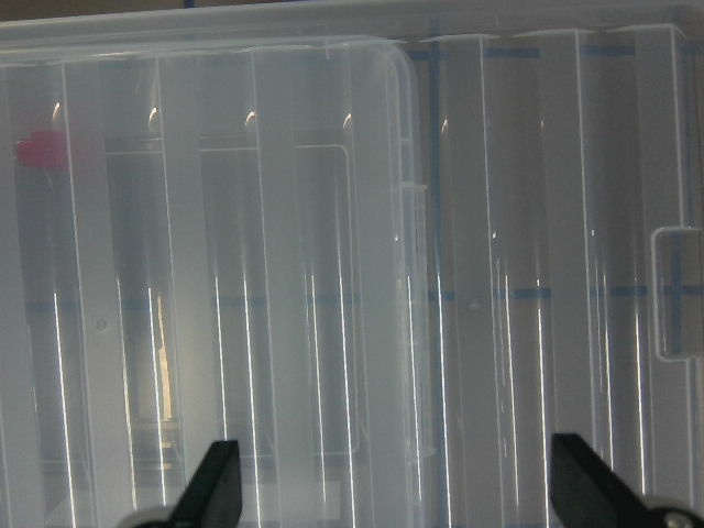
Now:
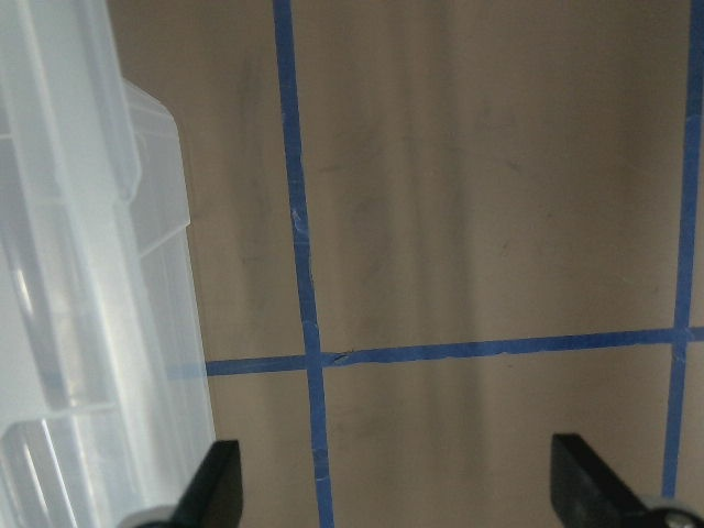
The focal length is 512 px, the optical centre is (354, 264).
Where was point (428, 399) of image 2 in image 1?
[512, 327]
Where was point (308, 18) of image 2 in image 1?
[449, 90]
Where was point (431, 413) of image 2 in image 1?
[514, 336]
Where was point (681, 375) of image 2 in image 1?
[678, 318]
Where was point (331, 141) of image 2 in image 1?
[458, 159]
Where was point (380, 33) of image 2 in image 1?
[489, 100]
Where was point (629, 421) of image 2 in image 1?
[646, 350]
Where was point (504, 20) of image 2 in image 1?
[560, 95]
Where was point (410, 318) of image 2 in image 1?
[502, 271]
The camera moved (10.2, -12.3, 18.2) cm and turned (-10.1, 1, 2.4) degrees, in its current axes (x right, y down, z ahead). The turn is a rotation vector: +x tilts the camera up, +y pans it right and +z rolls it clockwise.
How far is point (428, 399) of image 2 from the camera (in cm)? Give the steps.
In image 1: (512, 327)
Lens distortion: small
Corrected for the turn = (512, 327) rotated by (10.1, -1, -2.4) degrees = (502, 230)
Disparity in y = 230 − 399 = -169 px
Pixels from centre = 230 − 264 = -34 px
Depth = (focal length × move down − pixels from centre × move ahead) ÷ disparity = (512 × (-12.3) − (-34) × 18.2) ÷ (-169) = (-6297.6 − (-618.8)) ÷ (-169) = -5678.8 ÷ (-169) = 33.6 cm
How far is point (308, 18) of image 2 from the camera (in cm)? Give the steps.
In image 1: (449, 90)
Lens distortion: small
Corrected for the turn = (449, 90) rotated by (10.1, -1, -2.4) degrees = (437, -22)
Disparity in x = 437 − 308 = 129 px
Pixels from centre = 437 − 354 = 83 px
Depth = (focal length × move right − pixels from centre × move ahead) ÷ disparity = (512 × 10.2 − 83 × 18.2) ÷ 129 = (5222.4 − 1510.6) ÷ 129 = 3711.8 ÷ 129 = 28.8 cm
